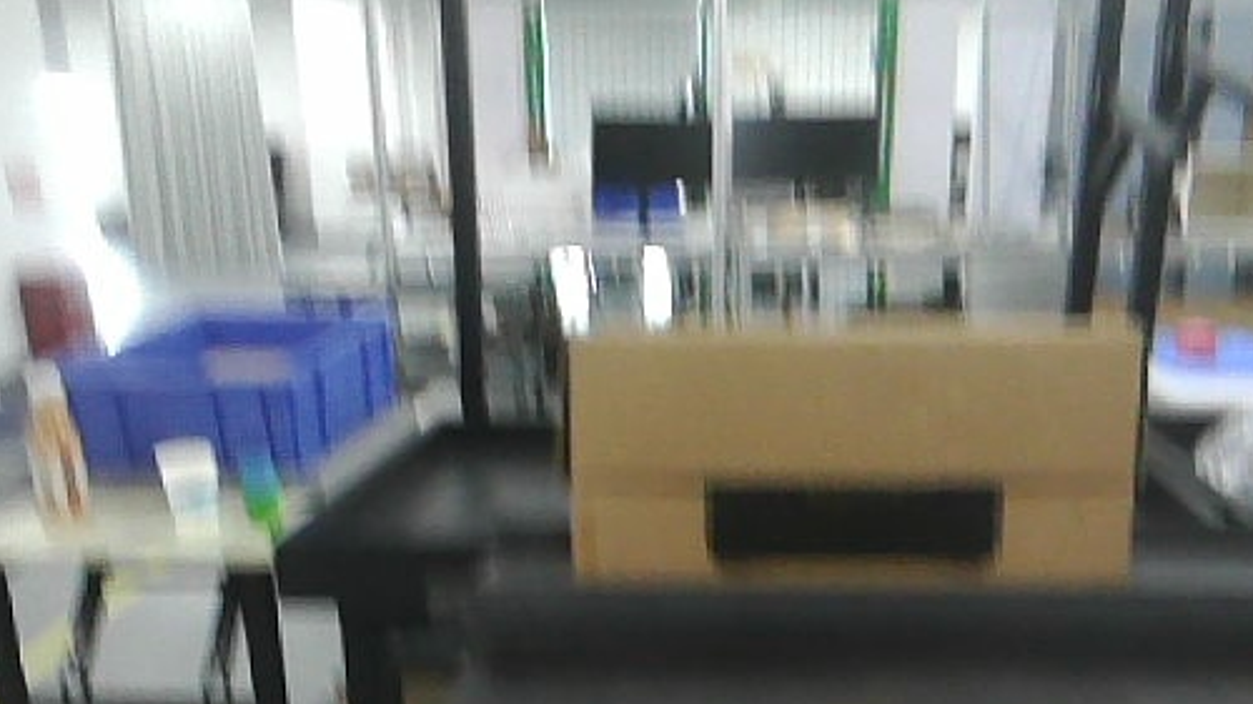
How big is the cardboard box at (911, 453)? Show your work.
Physical size ≈ 44.7 cm
Opposite edges: (572, 453), (1133, 453)
Size in the image = 1133 − 572 = 561 px
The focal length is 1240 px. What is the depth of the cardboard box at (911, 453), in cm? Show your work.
Depth = focal length × physical size / size in the image = 1240 × 44.7 / 561 = 98.8 cm
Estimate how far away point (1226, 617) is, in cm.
100.7
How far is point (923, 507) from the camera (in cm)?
101.0
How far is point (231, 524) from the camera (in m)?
1.480
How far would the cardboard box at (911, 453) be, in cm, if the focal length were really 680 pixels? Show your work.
Depth = focal length × physical size / size in the image = 680 × 44.7 / 561 = 54.2 cm
